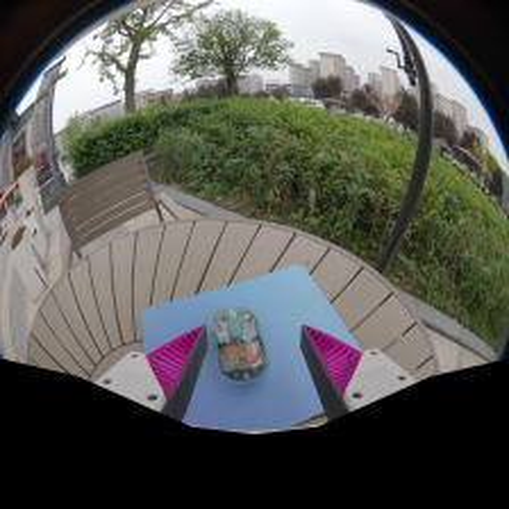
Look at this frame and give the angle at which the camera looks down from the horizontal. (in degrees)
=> 43
